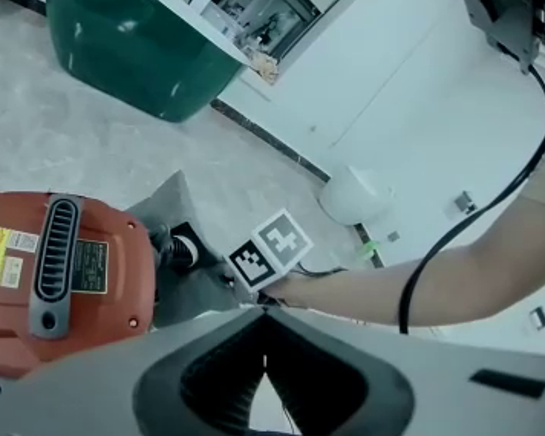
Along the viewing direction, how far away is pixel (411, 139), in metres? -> 2.206m
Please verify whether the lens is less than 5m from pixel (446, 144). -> yes
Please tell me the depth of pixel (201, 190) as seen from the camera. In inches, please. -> 42.4in
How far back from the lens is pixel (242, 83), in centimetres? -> 164.2cm
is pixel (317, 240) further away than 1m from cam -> yes
